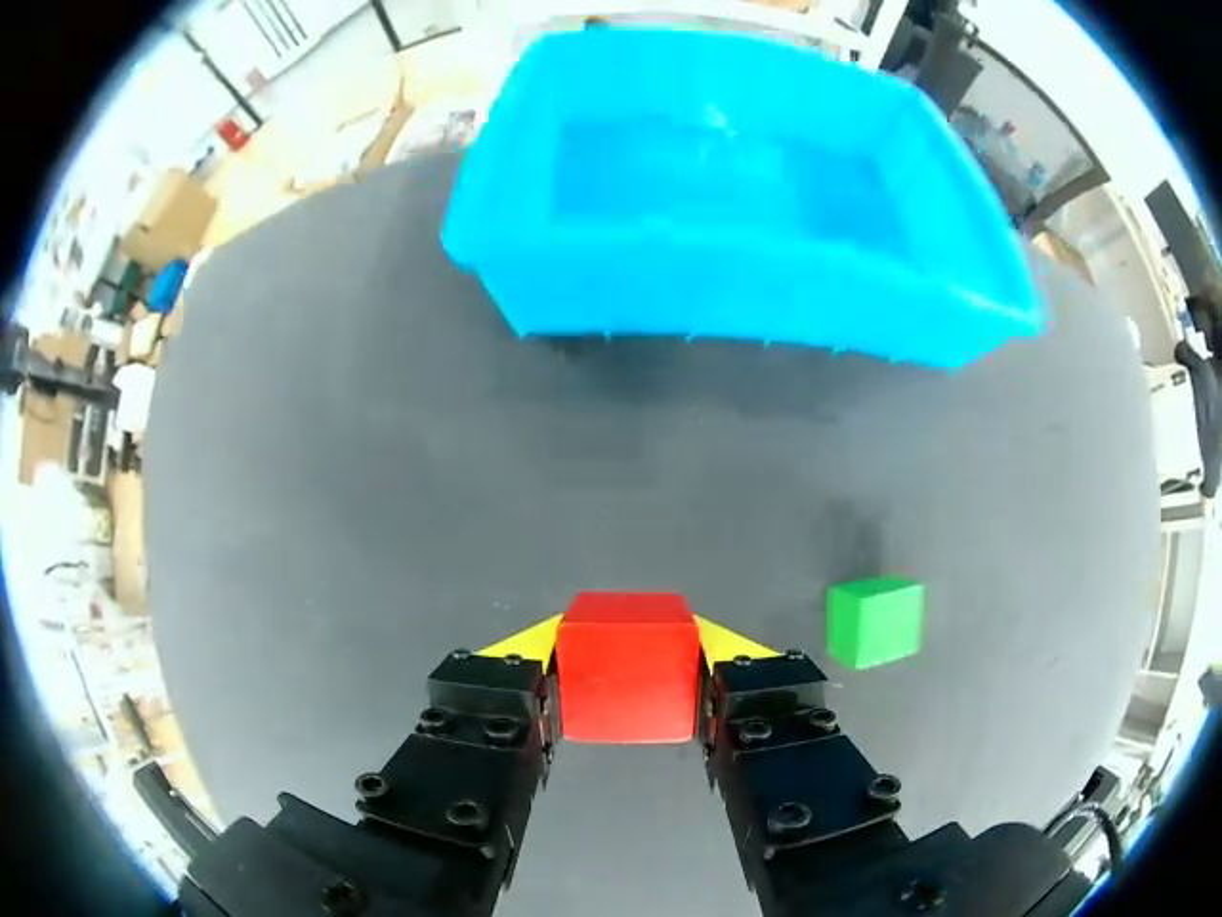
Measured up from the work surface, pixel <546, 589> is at 0.0 cm.
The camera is 15.6 cm above the work surface.
